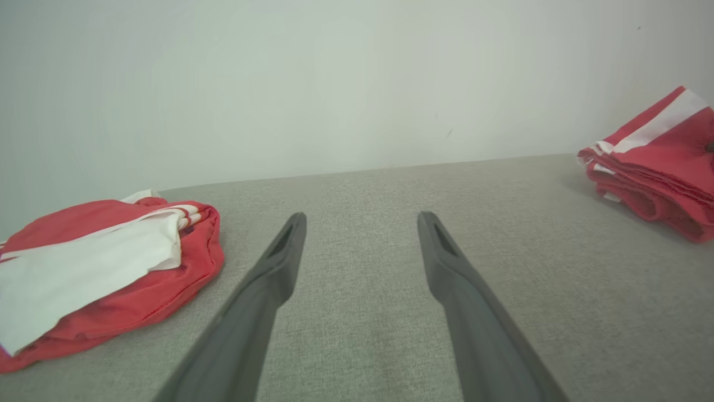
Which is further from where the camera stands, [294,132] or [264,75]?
[294,132]

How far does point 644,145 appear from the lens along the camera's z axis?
0.287m

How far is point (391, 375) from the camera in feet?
0.496

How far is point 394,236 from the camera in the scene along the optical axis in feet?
0.826

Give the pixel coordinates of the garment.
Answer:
(665, 161)

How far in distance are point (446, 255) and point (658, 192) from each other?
29.6 centimetres

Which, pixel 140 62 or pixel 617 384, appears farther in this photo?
pixel 140 62

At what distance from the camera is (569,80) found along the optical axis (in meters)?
0.545

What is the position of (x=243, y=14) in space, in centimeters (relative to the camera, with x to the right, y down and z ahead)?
(-18.0, -29.6, 43.1)

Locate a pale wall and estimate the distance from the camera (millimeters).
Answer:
(357, 82), 499 millimeters

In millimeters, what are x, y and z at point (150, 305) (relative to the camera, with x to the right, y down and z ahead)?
(-141, 71, 176)

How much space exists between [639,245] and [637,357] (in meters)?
0.124

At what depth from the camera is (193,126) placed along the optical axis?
0.494 m

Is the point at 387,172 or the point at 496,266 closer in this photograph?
the point at 496,266

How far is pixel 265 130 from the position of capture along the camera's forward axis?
516 mm

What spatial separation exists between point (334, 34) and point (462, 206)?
36.4 cm

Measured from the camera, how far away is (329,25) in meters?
0.453

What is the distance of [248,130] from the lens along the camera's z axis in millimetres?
511

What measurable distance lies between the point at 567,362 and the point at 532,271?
72mm
